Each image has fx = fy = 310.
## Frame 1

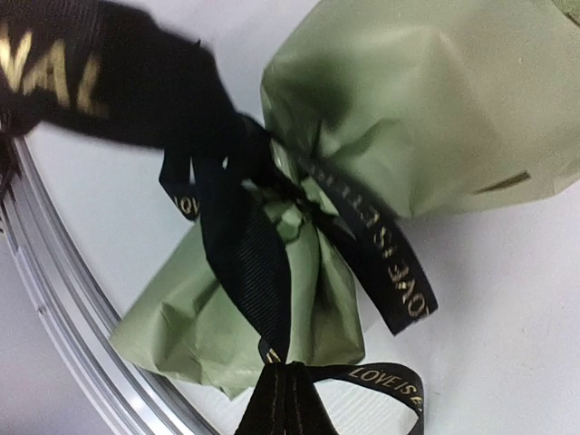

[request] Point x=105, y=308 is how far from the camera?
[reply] I'd estimate 24.3 centimeters.
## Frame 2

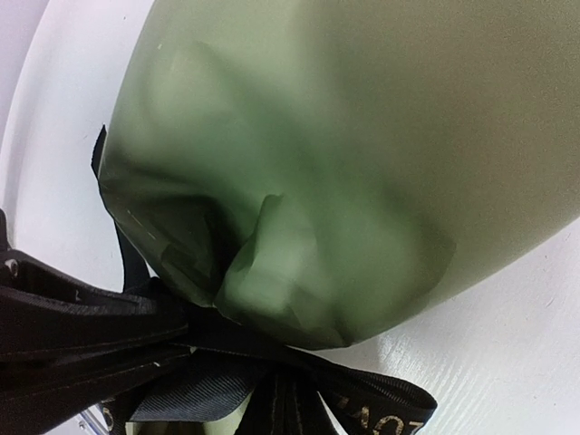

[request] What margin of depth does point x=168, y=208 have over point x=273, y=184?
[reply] Roughly 2.6 centimeters.
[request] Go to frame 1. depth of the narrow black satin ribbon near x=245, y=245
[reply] About 11.7 centimeters from the camera.
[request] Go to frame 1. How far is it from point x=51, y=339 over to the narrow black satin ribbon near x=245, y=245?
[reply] My estimate is 29.1 centimeters.
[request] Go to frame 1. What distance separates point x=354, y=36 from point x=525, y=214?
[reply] 16.3 centimeters
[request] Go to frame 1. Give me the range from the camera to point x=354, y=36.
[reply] The camera is 11.0 centimeters from point x=354, y=36.
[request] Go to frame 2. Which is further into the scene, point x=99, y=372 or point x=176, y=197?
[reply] The farther one is point x=176, y=197.
